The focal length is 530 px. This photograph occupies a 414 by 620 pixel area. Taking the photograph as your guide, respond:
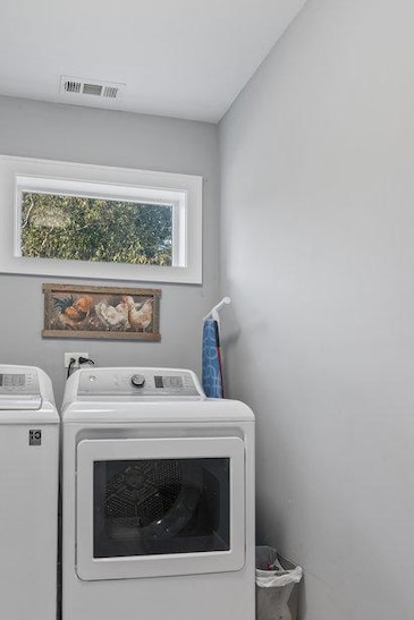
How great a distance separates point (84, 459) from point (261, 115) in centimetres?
169

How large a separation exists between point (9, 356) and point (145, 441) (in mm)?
1063

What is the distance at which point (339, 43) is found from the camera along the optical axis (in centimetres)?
193

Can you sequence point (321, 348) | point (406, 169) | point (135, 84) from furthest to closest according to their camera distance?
1. point (135, 84)
2. point (321, 348)
3. point (406, 169)

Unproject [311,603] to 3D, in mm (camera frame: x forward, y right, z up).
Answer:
(1838, 374, -1060)

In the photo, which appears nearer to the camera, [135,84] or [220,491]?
[220,491]

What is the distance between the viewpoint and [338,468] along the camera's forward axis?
5.76 ft

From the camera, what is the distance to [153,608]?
5.55ft

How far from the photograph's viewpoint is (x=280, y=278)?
223 centimetres

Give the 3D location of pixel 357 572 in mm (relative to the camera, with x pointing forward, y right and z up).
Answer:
(1616, 467, -823)

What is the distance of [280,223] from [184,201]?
0.83 meters

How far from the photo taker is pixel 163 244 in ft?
9.58

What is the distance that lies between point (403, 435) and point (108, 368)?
122 cm

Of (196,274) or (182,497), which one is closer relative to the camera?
(182,497)

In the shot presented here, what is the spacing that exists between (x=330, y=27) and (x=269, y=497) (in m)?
1.76

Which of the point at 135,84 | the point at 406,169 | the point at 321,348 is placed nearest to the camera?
the point at 406,169

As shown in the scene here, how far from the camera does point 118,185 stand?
281cm

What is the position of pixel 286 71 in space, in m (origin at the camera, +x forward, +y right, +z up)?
(2.29, 0.30, 0.94)

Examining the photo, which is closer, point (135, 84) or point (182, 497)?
point (182, 497)

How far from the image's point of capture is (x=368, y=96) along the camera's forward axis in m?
1.76

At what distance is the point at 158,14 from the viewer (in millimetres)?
2187

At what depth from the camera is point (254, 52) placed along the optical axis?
2.46 m

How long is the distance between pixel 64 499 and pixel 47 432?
0.25m
